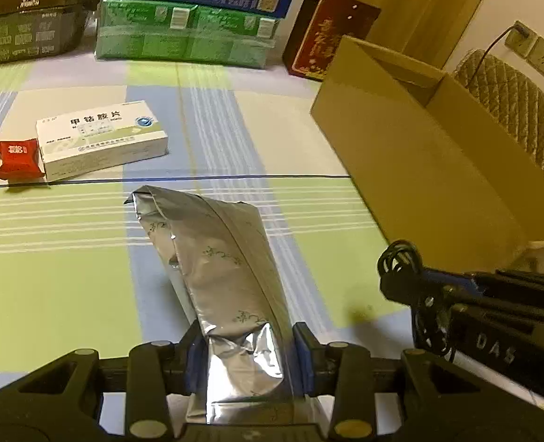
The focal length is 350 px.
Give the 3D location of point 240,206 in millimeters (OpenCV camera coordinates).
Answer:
(-14, -7, 161)

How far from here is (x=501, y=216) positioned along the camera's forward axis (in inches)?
9.04

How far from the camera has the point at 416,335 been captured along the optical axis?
0.188 m

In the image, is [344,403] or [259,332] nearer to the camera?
[344,403]

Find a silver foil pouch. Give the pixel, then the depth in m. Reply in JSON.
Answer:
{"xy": [210, 265], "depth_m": 0.124}

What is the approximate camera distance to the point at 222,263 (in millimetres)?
126

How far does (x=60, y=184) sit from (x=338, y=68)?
1.147ft

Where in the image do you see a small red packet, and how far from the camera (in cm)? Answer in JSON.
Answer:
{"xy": [16, 159], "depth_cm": 24.3}

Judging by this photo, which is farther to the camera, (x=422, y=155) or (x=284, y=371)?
(x=422, y=155)

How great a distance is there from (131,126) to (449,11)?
93.6 cm

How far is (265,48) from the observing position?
505 mm

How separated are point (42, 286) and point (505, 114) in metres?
0.993

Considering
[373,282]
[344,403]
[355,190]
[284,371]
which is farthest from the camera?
[355,190]

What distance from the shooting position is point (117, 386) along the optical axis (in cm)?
8.6

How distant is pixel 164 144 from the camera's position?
32.7 centimetres

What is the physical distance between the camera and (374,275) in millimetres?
322

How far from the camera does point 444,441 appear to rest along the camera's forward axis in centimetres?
5.0

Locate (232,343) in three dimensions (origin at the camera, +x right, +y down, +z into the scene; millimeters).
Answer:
(-12, 39, 107)

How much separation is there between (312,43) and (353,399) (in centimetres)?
55.4

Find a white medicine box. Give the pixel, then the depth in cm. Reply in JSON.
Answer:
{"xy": [100, 140], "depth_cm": 28.7}
